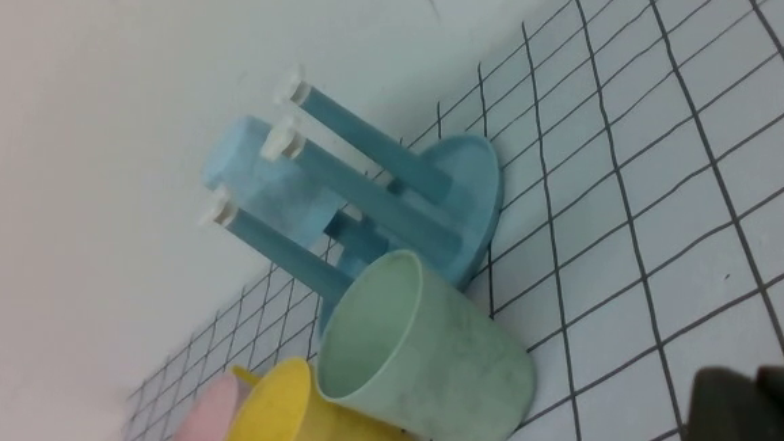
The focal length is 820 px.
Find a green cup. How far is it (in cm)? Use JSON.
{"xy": [413, 358], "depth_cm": 32.9}
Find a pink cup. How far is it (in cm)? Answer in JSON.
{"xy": [210, 407], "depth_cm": 43.9}
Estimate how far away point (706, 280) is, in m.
0.33
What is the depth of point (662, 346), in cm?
33.1
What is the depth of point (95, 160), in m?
0.67
